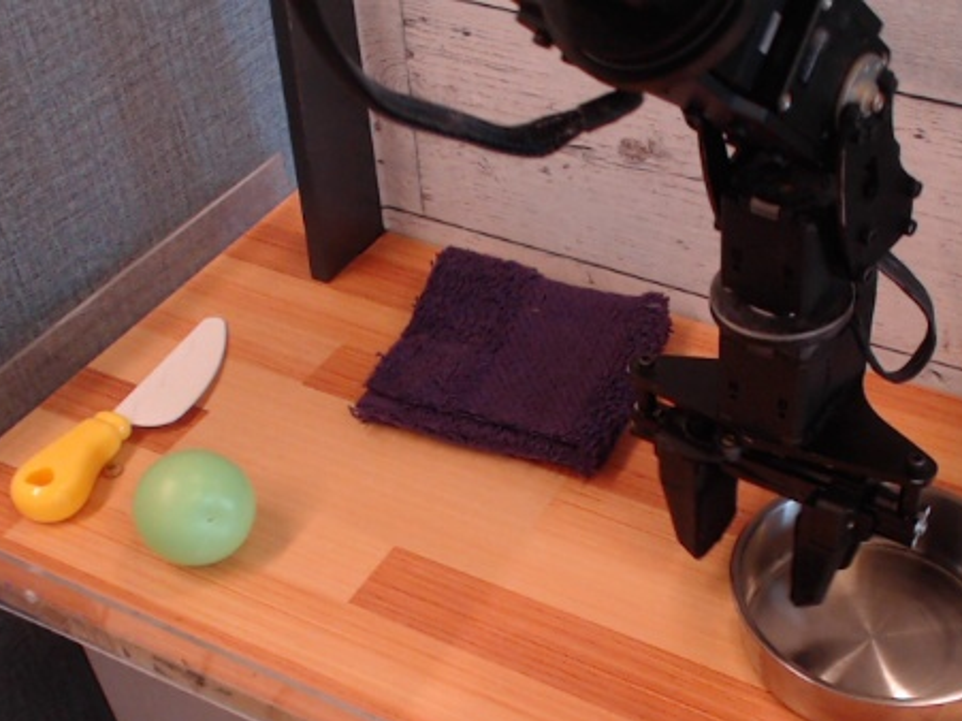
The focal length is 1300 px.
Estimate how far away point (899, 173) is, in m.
0.336
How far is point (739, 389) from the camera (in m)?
0.379
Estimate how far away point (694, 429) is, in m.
0.411
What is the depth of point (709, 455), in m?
0.415
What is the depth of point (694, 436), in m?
0.409
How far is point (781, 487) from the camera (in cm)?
40.5
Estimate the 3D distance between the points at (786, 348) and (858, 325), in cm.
4.5
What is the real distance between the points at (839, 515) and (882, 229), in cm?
8.6
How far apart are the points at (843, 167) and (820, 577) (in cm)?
14.3
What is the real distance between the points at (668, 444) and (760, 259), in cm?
8.3
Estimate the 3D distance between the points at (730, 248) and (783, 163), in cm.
2.6
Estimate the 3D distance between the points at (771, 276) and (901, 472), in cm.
7.2
